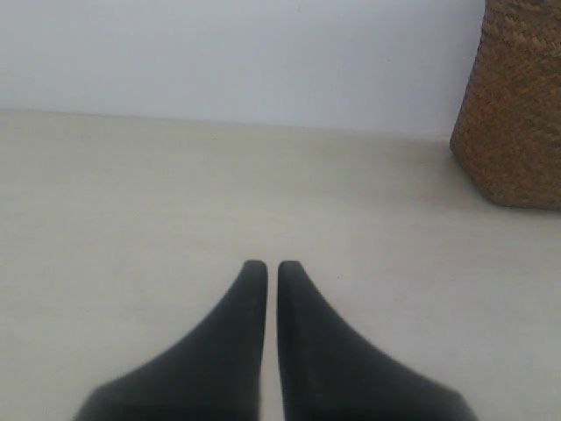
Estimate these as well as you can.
Q: Check the photo: how much farther is pixel (365, 91) than pixel (109, 332)? Tell me briefly.
A: The extra depth of pixel (365, 91) over pixel (109, 332) is 32.6 centimetres.
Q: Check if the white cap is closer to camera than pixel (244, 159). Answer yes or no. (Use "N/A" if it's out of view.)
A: N/A
Q: Where in the image do you see the basket, and how far from the camera (in cm)? (Use "N/A" if it's out of view.)
A: (518, 114), 45.0 centimetres
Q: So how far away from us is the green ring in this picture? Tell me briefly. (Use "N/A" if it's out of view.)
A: N/A
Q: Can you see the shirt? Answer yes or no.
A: no
